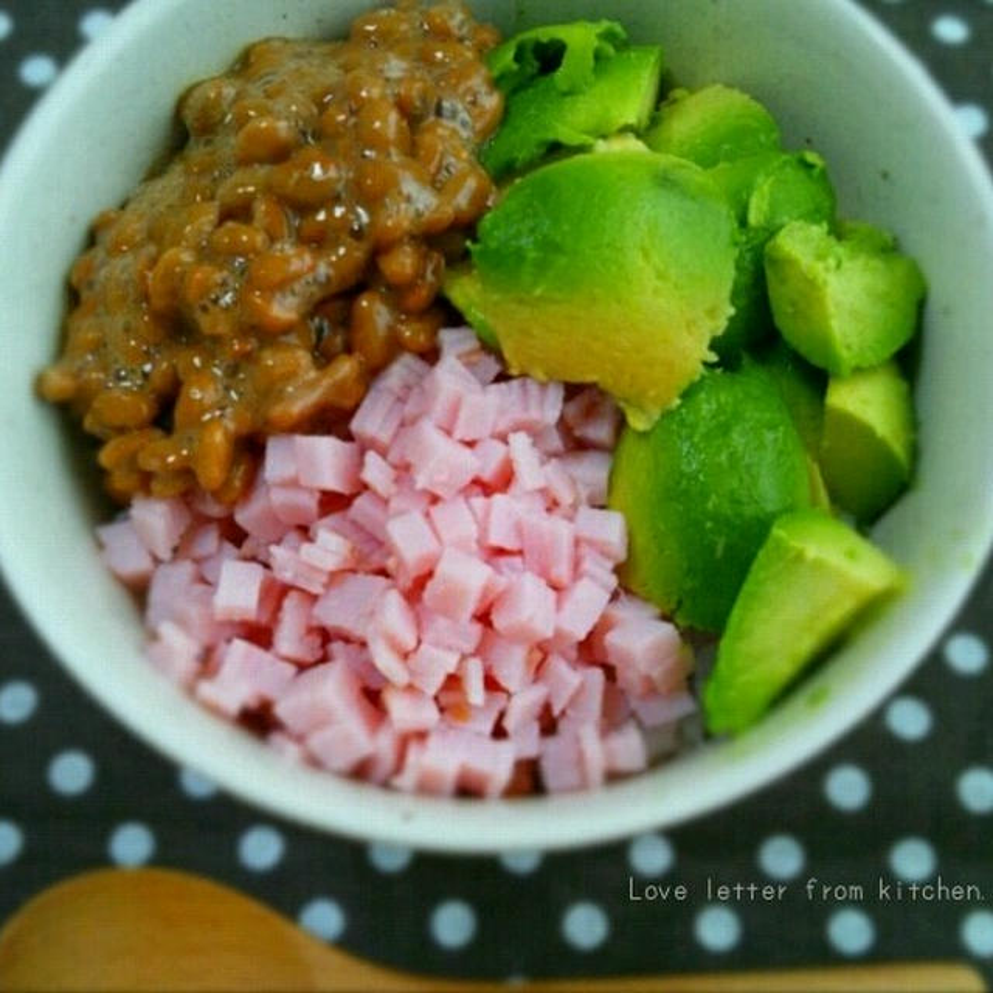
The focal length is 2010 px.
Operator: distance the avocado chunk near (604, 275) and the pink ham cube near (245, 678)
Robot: They're about 6.6 cm apart.
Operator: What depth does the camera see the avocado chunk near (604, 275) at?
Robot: The depth is 24.6 cm.
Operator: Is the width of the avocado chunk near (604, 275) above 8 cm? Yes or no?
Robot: no
